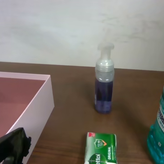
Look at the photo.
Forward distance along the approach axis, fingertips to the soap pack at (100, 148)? 10.7 cm.
